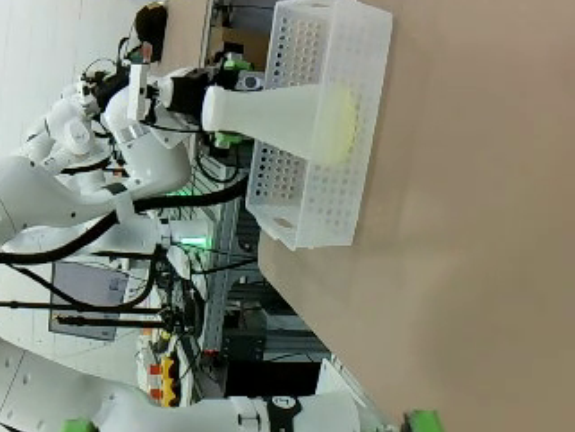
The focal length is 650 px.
Operator: In this picture, how far from the camera is the flask near (292, 113) (millimeters)? Answer in JSON.
Robot: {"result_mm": 775}
Operator: What is the depth value of the surface at (353, 267) (millimeters)? Answer in JSON.
Robot: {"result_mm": 741}
Operator: What's the length of the vector from the surface at (552, 31) to the flask near (292, 113) (millimeters)? Answer in JSON.
Robot: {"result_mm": 375}
Operator: Estimate depth: the surface at (51, 18). Measure in millimeters. Answer in JSON.
Robot: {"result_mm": 3654}
Operator: the surface at (552, 31) vs the surface at (463, 196), which is further away
Answer in JSON.
Robot: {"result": "surface at (463, 196)"}
